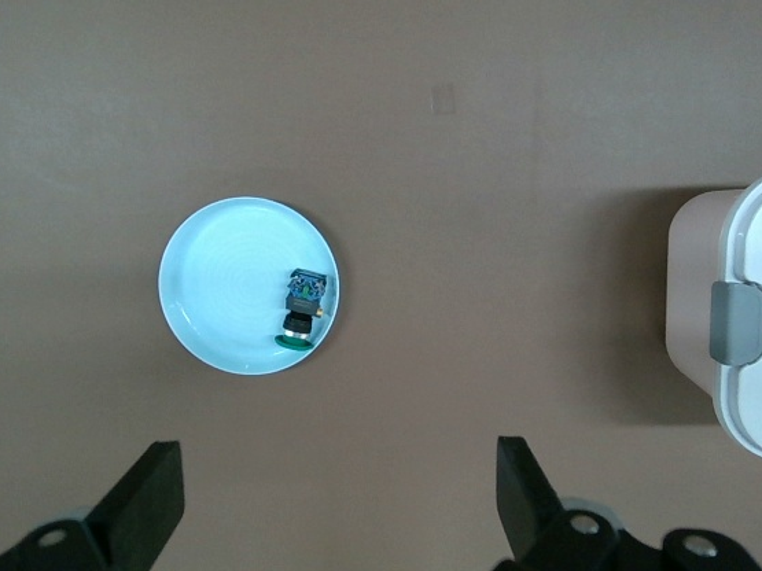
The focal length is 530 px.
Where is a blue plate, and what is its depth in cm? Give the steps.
Location: (229, 261)
Edge pixels: (159, 286), (338, 286)
Span in pixels = 338 − 159 = 179 px
True span ≈ 18.4 cm
Distance = focal length × true span ÷ span in pixels = 530 × 18.4 ÷ 179 = 54.5 cm
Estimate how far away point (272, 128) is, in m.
0.543
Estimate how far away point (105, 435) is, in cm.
58.3
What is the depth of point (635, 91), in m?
0.534
